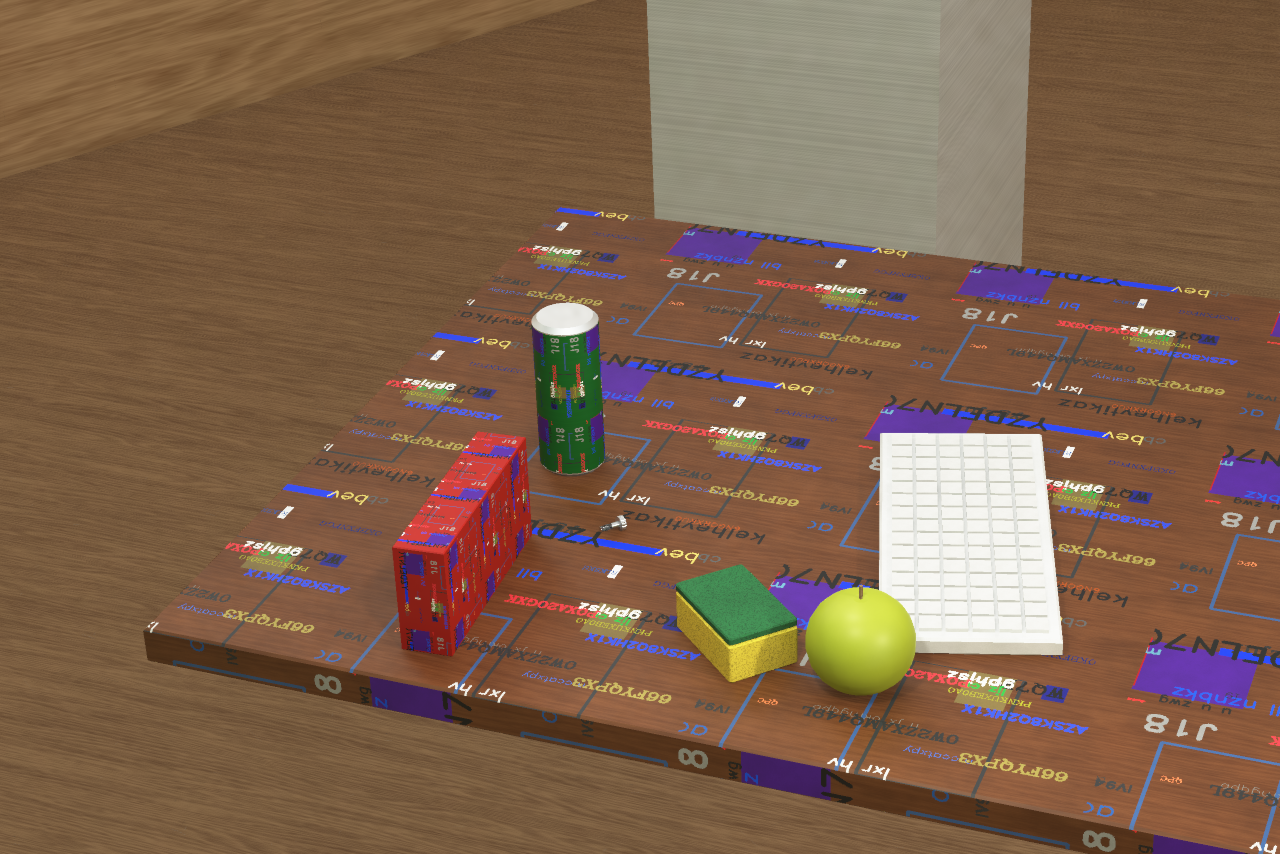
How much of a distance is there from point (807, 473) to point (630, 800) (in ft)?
4.103

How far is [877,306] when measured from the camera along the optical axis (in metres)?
2.353

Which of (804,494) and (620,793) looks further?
(620,793)

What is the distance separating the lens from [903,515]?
6.569 ft

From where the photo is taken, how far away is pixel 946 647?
1.861 m

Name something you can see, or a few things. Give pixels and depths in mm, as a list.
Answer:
- bolt (617, 524): 2025 mm
- keyboard (969, 542): 1965 mm

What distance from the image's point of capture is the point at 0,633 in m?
3.649

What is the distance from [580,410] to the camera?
81.66 inches

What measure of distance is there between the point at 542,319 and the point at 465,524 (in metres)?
0.240

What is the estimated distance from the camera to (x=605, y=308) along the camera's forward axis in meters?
2.370

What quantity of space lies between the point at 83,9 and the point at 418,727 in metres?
2.159

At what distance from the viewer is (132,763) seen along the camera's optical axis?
3.369 meters

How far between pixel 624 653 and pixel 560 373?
0.900ft

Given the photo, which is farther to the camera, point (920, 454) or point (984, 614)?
point (920, 454)

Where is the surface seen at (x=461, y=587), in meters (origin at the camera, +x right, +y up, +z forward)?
(-0.129, -0.116, 1.887)

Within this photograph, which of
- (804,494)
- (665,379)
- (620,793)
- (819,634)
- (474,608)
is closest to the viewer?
(819,634)

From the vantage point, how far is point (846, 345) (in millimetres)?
2289

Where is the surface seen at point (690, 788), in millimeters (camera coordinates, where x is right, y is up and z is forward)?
(63, -454, 3280)
